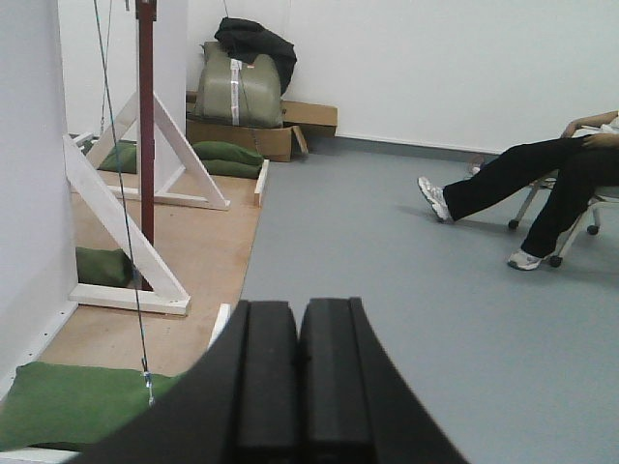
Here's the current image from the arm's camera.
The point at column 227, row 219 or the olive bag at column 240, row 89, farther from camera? The olive bag at column 240, row 89.
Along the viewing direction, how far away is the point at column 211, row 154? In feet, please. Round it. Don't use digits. Ten feet.
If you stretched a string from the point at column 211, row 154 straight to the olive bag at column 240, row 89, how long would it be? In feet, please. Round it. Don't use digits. Two feet.
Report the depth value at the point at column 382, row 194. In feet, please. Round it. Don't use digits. Ten feet.
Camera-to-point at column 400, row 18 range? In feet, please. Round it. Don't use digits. Twelve feet.
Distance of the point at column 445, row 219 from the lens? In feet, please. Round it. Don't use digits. Nine feet.
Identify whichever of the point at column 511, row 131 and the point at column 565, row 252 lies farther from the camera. The point at column 511, row 131.
